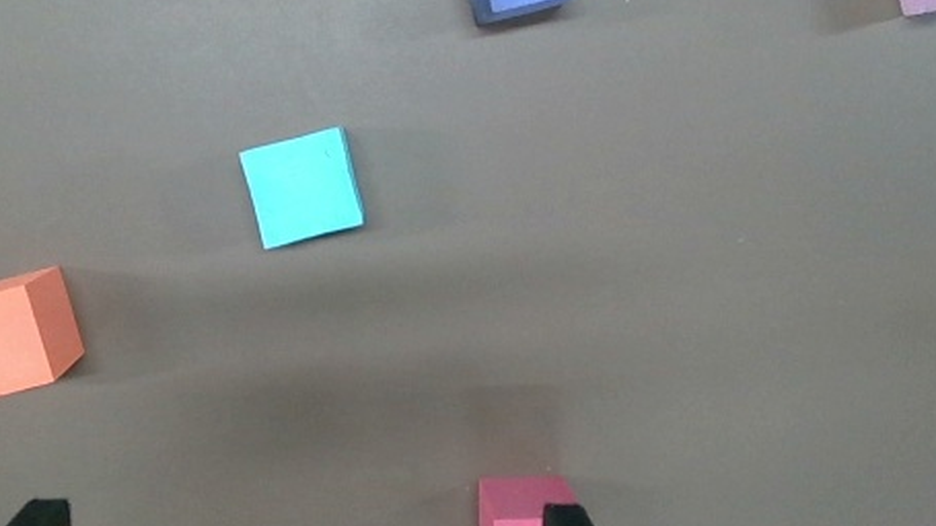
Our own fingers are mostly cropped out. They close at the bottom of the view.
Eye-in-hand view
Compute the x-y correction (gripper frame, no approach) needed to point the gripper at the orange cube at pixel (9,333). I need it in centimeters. You'd move 19.9cm to the left and 3.2cm down.
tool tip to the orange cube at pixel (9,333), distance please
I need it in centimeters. That's about 36.6cm.
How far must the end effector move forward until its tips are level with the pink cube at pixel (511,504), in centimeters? 34.4cm ahead.
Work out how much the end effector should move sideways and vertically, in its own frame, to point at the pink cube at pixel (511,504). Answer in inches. Go 4.3in to the right and 6.1in down.
